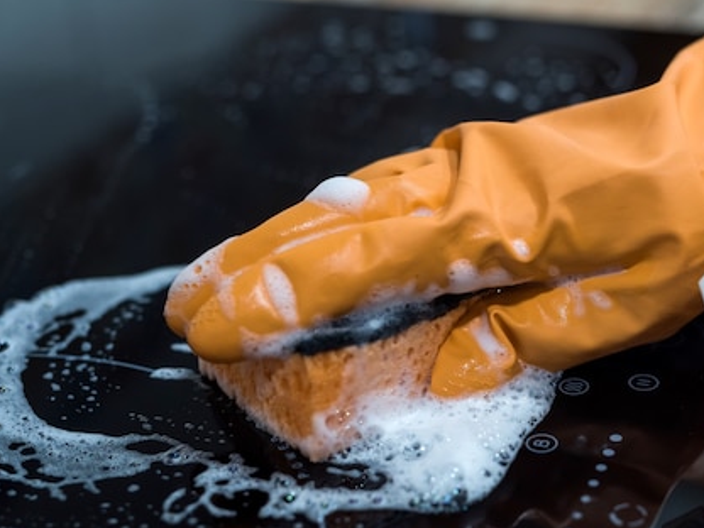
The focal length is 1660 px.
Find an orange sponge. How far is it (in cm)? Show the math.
Position in the image: (332, 386)
Edge pixels: (244, 410), (464, 308)
Apparent size = √((464 − 244)² + (410 − 308)²) = 242 px
True size ≈ 8.0 cm
Depth = focal length × true size / apparent size = 1660 × 8.0 / 242 = 54.9 cm
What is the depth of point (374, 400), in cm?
55.6
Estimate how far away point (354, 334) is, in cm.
54.1
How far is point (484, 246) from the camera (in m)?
0.531
